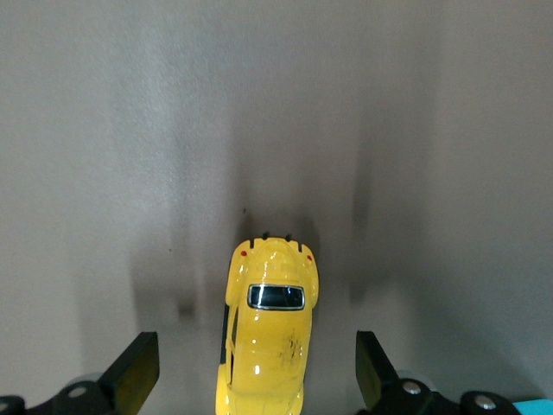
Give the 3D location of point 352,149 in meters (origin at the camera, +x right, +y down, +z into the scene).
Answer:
(0.037, -0.032, 0.170)

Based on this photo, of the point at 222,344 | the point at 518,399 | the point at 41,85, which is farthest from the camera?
the point at 518,399

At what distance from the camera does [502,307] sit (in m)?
0.199

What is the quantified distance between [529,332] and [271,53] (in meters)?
0.223

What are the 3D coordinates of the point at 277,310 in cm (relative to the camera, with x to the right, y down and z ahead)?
(-0.1, 4.4, 14.8)

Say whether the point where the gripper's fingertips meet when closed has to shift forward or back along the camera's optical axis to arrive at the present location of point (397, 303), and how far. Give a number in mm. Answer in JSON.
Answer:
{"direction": "forward", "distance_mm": 27}

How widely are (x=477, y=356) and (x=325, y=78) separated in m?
0.189

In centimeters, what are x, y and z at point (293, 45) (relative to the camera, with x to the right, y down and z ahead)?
(0.7, -7.8, 15.7)

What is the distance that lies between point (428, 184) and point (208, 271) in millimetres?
125

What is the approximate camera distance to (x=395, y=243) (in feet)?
0.602

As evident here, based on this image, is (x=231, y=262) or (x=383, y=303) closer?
(x=231, y=262)

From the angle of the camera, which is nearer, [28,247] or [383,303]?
[28,247]

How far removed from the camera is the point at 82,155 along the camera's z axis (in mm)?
157

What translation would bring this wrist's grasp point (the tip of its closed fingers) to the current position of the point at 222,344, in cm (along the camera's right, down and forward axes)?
(-2.1, 1.0, 1.8)

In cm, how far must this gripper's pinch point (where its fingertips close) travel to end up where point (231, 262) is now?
3.9

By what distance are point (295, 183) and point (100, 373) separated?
0.147m

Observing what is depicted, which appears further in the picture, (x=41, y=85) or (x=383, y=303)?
(x=383, y=303)

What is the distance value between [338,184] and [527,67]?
0.375 feet

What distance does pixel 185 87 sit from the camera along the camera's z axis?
0.511 feet

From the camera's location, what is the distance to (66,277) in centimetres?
16.8

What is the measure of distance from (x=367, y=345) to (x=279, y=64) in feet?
0.429

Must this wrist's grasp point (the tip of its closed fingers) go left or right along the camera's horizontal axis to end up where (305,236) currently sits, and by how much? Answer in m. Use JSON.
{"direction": "right", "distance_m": 0.024}

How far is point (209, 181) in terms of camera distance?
0.545 ft

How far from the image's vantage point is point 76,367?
179mm

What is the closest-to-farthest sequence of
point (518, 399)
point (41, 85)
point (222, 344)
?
point (41, 85)
point (222, 344)
point (518, 399)

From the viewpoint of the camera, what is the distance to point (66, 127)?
154mm

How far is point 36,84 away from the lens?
149 mm
